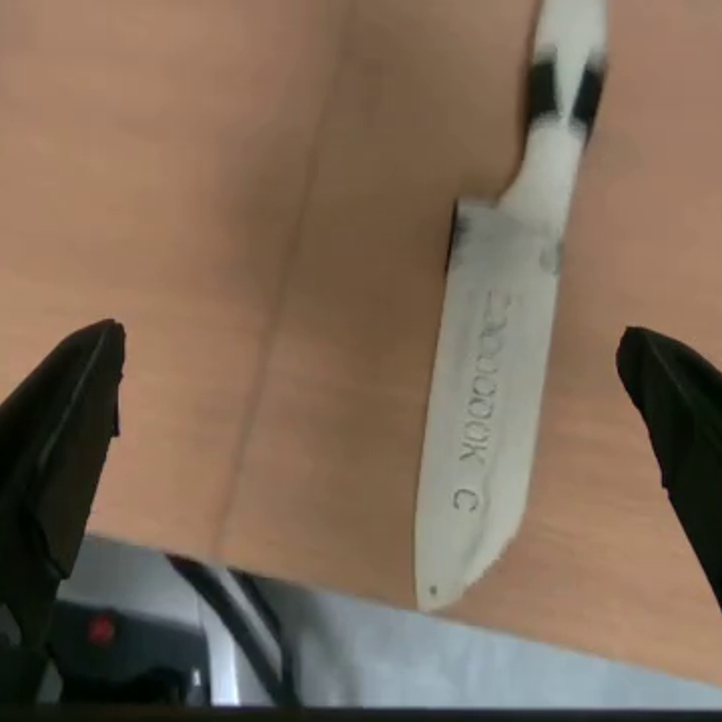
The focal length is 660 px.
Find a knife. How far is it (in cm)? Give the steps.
Position in the image: (504, 382)
Endpoints: (447, 293), (553, 312)
Apparent size = √((553 − 447)² + (312 − 293)²) = 108 px
Real size ≈ 4.5 cm
Depth = focal length × real size ÷ apparent size = 660 × 4.5 ÷ 108 = 27.5 cm
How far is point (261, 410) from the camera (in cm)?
27.8
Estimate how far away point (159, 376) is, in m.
0.282
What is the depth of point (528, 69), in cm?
30.9
